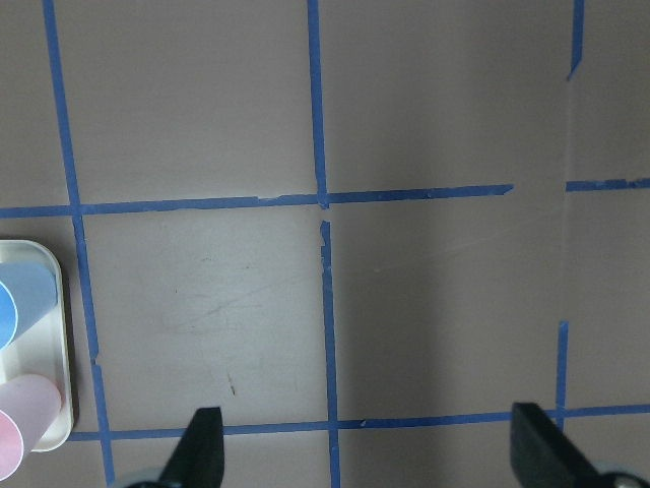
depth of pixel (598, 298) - 478mm
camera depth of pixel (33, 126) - 442mm
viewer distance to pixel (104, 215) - 457mm
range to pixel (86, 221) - 458mm
